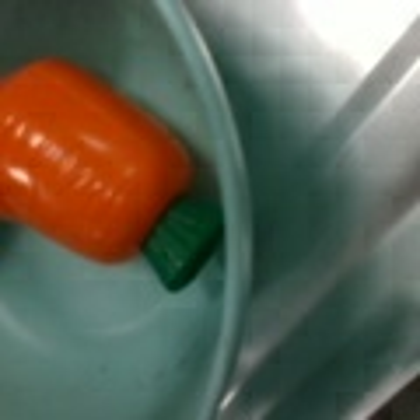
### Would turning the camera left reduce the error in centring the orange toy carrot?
Yes

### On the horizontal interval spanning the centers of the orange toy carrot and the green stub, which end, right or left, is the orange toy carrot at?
Left

